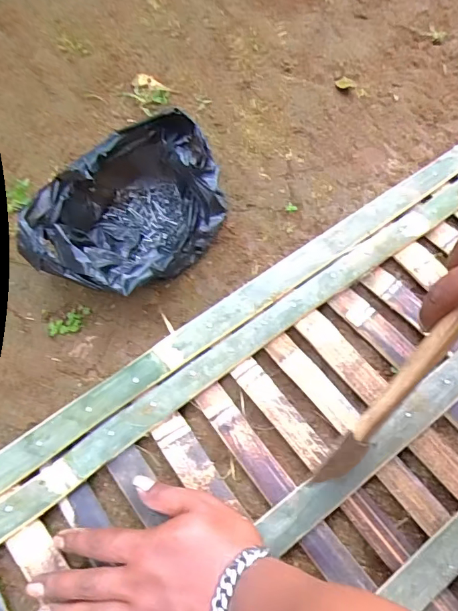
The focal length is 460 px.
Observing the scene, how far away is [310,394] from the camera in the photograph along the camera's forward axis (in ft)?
1.435

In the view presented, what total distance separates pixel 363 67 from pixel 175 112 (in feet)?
1.173

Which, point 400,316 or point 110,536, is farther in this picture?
point 400,316

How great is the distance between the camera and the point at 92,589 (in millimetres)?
343

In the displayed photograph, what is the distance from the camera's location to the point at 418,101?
0.623m

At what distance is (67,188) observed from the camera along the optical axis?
1.586 ft

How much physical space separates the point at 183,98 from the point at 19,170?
9.48 inches

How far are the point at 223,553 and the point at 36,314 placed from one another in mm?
310

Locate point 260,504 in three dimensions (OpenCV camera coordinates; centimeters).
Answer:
(2.7, 17.3, 40.3)

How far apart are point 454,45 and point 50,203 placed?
0.603m

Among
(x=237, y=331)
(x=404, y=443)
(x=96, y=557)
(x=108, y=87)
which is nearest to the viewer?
(x=96, y=557)

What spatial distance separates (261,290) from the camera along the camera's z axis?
472mm

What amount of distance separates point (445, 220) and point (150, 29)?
53.4 centimetres

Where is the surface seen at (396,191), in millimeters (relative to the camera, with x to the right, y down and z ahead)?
(192, -130, 528)

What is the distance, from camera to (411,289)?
488mm

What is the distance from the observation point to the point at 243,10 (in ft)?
2.424

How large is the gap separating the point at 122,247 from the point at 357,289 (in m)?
0.258

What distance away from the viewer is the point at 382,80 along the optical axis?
643 millimetres

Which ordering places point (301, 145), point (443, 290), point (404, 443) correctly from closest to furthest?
point (443, 290) → point (404, 443) → point (301, 145)

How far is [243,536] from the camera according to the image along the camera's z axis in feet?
1.125

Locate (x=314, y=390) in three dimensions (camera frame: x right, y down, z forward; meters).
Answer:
(0.081, 0.080, 0.438)

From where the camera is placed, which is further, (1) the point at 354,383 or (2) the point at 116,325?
(2) the point at 116,325

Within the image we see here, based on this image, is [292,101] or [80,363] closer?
[80,363]
